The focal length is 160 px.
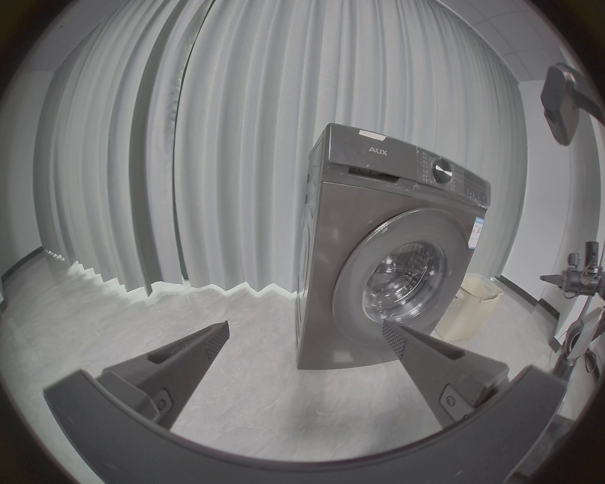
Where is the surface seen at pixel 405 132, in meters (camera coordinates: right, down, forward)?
(0.589, -0.611, 0.717)

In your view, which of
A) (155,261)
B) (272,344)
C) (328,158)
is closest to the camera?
(328,158)

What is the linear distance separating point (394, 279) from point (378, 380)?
0.45 m

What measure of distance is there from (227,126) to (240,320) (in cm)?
101.5

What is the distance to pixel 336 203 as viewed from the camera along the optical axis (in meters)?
0.34

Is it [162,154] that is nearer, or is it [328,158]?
[328,158]

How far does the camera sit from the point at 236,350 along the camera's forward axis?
2.088 ft

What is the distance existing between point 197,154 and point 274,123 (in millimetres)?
419

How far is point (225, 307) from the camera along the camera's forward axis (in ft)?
2.90

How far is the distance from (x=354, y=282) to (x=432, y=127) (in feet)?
3.55

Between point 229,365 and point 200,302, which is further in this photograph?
point 200,302

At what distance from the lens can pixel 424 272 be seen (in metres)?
0.51

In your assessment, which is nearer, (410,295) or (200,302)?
(410,295)

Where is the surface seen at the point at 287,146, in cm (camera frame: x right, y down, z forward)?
(-6.8, -46.0, 72.7)

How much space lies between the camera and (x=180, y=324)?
70.0cm

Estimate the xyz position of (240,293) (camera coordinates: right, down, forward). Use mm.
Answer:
(-406, 350, 1029)

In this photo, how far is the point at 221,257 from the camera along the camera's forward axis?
898 mm

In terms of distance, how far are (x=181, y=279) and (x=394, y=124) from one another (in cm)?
160.1

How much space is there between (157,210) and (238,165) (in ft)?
1.75

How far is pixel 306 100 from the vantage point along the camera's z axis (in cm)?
63.0

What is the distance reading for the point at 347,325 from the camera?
461 millimetres

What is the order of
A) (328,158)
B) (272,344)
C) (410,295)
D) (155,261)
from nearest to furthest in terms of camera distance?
1. (328,158)
2. (410,295)
3. (272,344)
4. (155,261)

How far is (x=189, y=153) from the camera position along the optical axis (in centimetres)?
67.6
